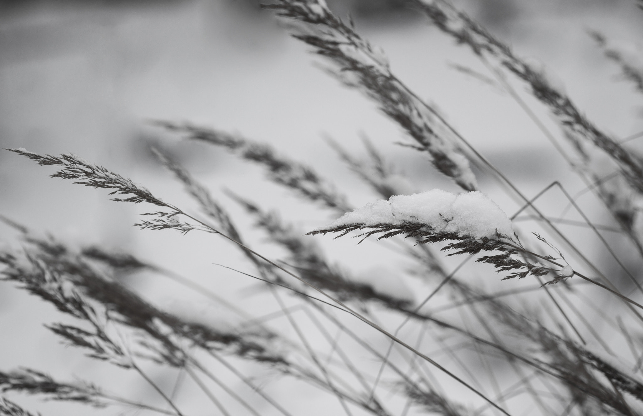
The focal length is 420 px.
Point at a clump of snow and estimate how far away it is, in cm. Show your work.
Position in the image: (434, 213)
Edge pixels: (323, 227), (510, 221)
Span in pixels = √((510 - 323)² + (227 - 221)²) = 187 px
Physical span ≈ 9.0 cm
Distance from the camera = focal length × physical span / span in pixels = 420 × 9.0 / 187 = 20.2 cm
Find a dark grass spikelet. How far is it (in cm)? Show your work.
Position in the image: (456, 245)
Edge pixels: (310, 231), (555, 270)
Span in pixels = √((555 - 310)² + (270 - 231)²) = 248 px
Physical span ≈ 12.0 cm
Distance from the camera = focal length × physical span / span in pixels = 420 × 12.0 / 248 = 20.3 cm
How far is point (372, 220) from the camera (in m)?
0.194
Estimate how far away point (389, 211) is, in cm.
19.8
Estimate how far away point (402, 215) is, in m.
0.196
